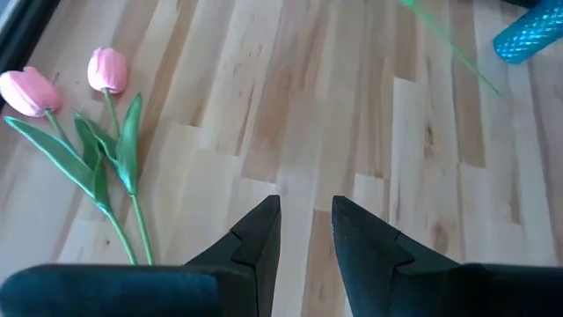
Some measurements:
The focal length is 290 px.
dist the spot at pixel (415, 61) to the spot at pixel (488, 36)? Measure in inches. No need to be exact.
6 inches.
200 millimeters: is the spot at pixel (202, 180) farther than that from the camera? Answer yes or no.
Yes.
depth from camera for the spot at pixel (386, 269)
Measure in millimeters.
63 millimeters.
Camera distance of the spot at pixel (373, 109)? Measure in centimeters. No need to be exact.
36 centimeters.
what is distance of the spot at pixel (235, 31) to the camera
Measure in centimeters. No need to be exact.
35 centimeters.
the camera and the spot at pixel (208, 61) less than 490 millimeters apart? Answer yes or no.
Yes.
